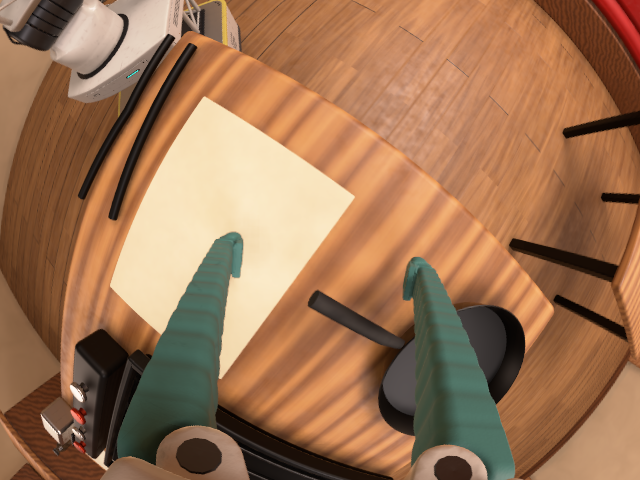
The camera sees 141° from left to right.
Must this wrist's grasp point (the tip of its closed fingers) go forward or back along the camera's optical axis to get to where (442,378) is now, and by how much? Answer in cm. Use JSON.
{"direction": "back", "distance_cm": 22.3}

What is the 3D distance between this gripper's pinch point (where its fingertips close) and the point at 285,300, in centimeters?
9.0

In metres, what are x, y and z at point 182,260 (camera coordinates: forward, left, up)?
(0.341, 0.199, -0.030)

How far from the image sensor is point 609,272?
1.484 feet

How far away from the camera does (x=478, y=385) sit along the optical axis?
0.234 ft

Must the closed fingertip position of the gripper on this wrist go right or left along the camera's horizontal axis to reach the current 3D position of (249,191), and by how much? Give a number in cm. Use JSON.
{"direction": "left", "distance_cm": 9.7}

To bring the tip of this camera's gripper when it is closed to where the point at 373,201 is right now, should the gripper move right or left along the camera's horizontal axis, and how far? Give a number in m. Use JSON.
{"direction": "right", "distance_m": 0.063}

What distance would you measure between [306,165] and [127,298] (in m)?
0.371

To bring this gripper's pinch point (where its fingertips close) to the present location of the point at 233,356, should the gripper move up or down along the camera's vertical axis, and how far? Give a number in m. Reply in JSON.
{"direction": "down", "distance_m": 0.153}

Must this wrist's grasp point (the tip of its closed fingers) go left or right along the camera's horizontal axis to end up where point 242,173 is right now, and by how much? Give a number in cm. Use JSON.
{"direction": "left", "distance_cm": 10.6}

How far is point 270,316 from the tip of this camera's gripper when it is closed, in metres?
0.121

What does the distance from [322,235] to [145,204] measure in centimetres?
27.2

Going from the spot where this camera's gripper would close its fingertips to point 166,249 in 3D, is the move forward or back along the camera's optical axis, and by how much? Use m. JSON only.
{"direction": "forward", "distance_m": 0.038}

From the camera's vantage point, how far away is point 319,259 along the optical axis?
33.9cm

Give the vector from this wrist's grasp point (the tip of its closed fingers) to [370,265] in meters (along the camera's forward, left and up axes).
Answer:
(0.037, -0.062, -0.006)

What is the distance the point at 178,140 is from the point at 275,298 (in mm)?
265

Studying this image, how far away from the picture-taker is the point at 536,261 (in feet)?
3.512

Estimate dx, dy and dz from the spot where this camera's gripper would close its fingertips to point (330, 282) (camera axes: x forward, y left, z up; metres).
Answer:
(0.042, -0.009, -0.028)

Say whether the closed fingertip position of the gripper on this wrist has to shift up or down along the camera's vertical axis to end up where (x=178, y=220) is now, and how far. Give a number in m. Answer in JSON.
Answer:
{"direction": "up", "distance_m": 0.056}

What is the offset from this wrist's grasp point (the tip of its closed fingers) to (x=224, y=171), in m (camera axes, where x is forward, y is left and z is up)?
(0.020, 0.132, 0.119)
